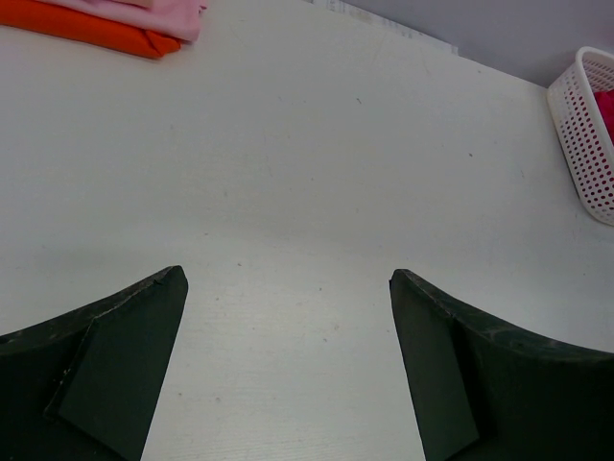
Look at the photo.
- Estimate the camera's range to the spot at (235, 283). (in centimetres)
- About 39.0 centimetres
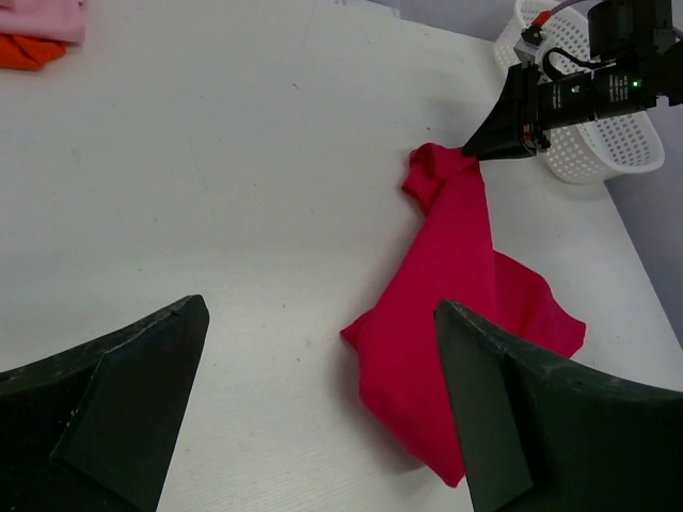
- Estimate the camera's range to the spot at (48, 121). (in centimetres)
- About 39.2 centimetres
